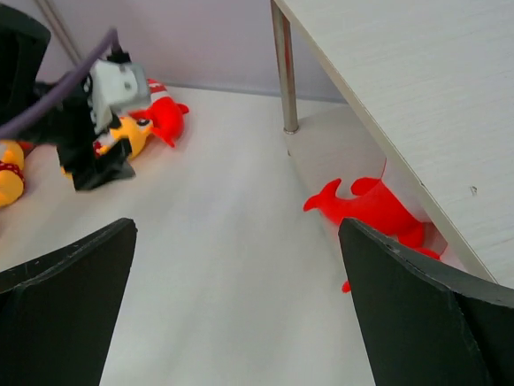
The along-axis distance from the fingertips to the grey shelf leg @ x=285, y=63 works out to 16 inches.
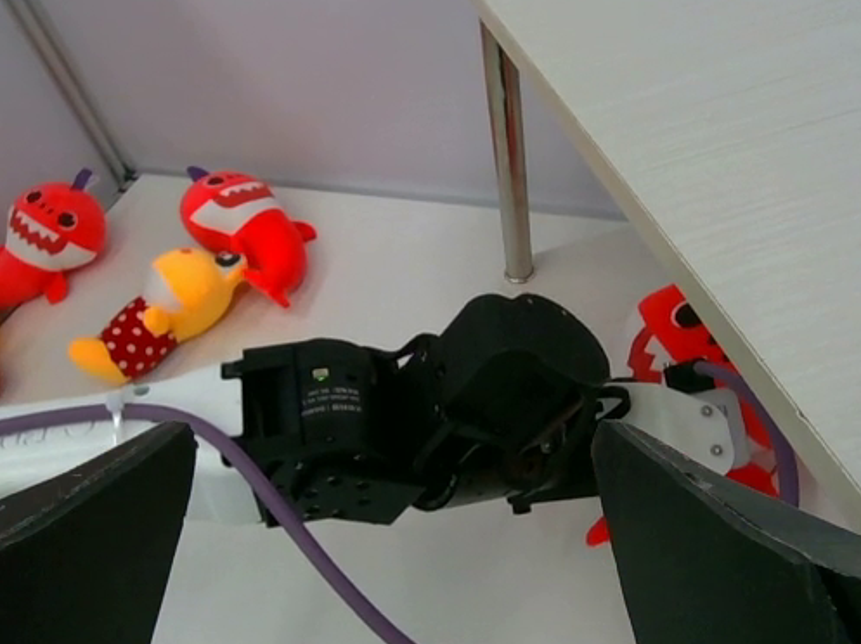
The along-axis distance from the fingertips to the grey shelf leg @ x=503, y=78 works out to 15 inches.
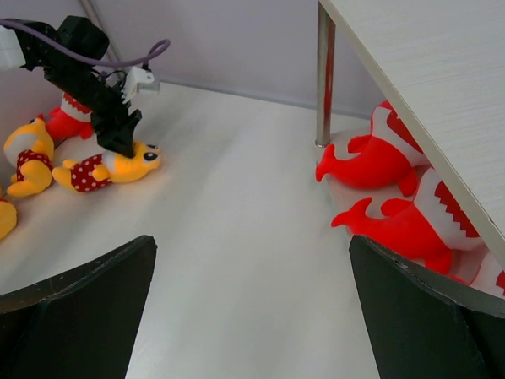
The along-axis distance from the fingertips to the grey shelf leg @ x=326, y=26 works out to 15 inches.
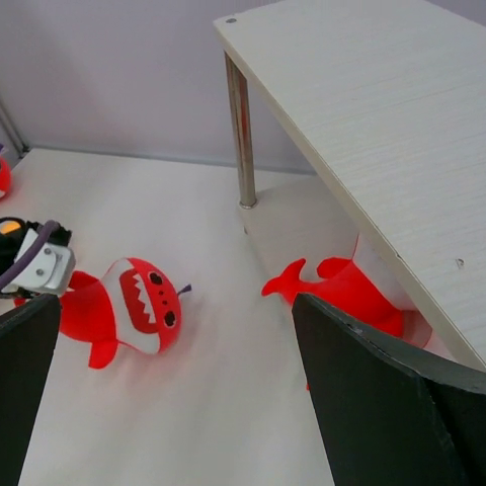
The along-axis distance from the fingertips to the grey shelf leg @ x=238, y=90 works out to 16 inches.
